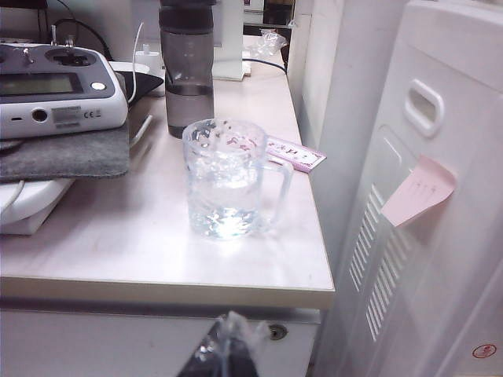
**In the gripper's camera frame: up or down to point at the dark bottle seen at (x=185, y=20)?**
Up.

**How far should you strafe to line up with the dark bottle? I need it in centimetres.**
9cm to the left.

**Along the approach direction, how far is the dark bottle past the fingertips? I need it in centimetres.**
43cm.

